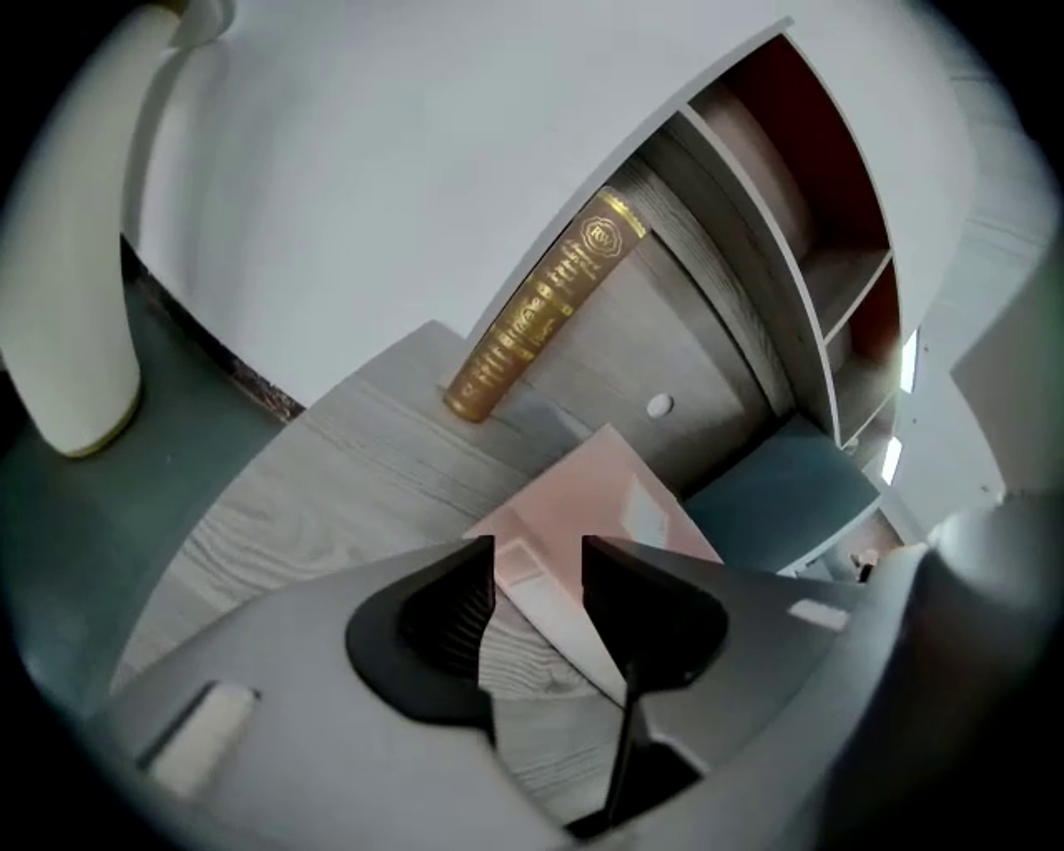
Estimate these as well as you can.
Side to side, the width of the gold book is about 4.4 centimetres.
